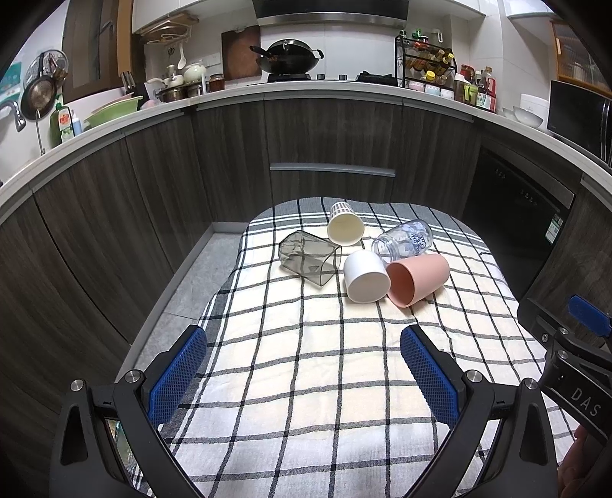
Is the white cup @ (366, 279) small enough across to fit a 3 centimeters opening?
nope
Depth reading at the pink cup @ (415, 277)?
31.4 centimeters
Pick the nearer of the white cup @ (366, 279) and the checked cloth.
the checked cloth
